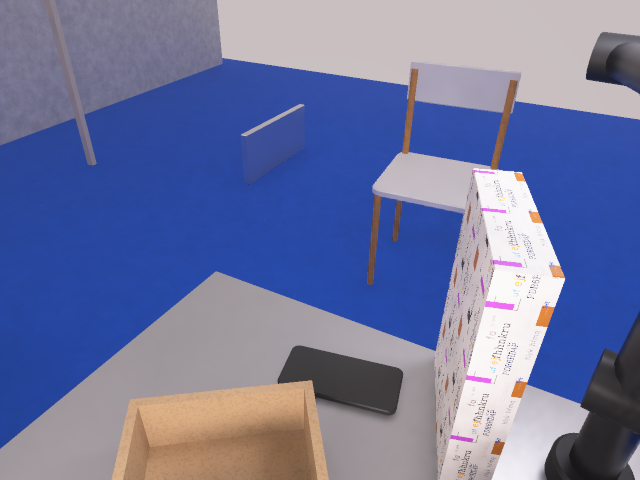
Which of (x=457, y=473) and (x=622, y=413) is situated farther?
(x=457, y=473)

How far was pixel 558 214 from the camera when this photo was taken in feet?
8.591

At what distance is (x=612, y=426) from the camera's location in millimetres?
450

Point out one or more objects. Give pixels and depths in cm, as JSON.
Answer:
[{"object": "box", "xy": [491, 322], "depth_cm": 39.2}]

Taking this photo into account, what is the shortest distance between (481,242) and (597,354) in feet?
5.350

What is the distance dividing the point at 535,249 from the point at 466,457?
237mm

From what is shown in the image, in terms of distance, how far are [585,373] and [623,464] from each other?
4.503 feet

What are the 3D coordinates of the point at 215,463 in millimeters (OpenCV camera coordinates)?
(-117, 250, 538)

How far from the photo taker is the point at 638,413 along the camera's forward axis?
422 mm

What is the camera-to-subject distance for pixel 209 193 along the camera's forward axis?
2763 mm

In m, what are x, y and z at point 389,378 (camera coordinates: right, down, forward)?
(0.092, 0.184, 0.637)

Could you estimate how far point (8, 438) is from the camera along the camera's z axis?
1423 mm

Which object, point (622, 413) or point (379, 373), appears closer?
point (622, 413)

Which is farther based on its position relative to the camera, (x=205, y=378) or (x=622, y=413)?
(x=205, y=378)

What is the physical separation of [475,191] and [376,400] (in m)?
0.292

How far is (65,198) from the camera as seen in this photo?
2685 mm

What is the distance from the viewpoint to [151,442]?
1.803 feet

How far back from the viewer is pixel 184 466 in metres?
0.534
